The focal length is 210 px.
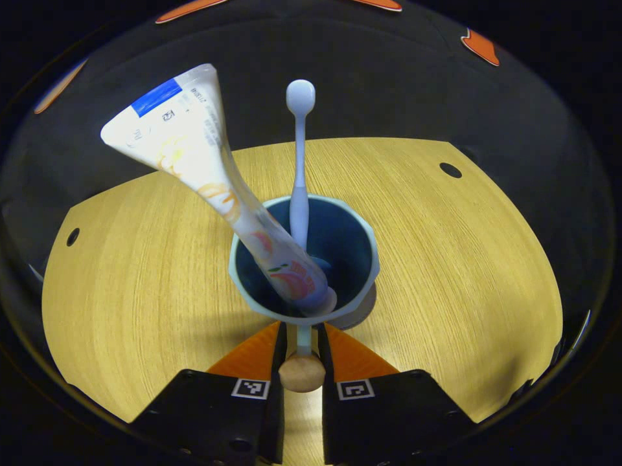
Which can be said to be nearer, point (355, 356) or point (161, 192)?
point (355, 356)

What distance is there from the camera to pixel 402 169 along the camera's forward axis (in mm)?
359

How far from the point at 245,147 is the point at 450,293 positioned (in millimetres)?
451

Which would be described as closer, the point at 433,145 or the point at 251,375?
the point at 251,375

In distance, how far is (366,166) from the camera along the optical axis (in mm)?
358

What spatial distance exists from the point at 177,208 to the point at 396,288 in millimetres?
367

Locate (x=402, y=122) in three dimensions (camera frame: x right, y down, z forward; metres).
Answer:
(0.210, -0.284, 0.372)

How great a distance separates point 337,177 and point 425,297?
0.248 m

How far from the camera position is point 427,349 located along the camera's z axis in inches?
6.77

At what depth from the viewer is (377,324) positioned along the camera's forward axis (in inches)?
7.66

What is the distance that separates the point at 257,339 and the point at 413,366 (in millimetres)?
179

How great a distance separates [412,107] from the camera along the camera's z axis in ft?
1.091

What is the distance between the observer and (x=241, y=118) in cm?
30.3

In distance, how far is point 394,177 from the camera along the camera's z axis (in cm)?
34.2

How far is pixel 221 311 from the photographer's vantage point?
0.681 feet

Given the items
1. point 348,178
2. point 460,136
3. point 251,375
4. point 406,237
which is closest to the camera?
point 251,375

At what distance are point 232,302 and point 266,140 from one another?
339 mm

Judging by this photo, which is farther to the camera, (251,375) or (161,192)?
(161,192)

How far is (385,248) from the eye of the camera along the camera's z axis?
253mm

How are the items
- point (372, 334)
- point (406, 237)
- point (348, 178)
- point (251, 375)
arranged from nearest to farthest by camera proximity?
point (251, 375) → point (372, 334) → point (406, 237) → point (348, 178)

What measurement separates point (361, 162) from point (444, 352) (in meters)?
0.371

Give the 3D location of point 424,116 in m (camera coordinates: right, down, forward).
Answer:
(0.266, -0.307, 0.355)

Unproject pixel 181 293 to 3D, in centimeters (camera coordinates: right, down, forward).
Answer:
(-16.3, 8.7, 21.6)
